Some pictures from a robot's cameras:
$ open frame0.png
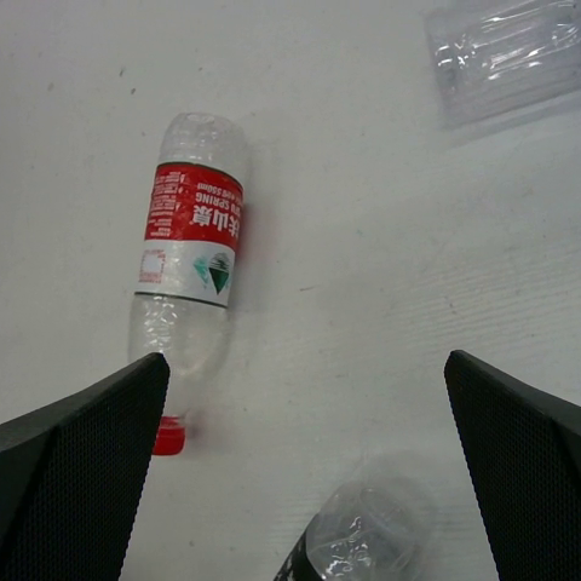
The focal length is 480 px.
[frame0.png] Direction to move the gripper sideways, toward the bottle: left.
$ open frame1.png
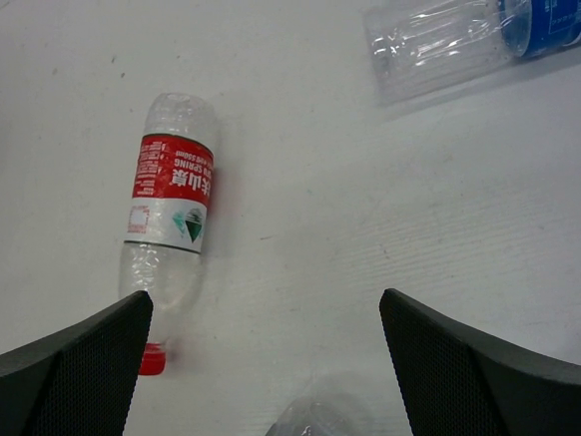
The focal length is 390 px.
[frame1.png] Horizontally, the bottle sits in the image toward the left.
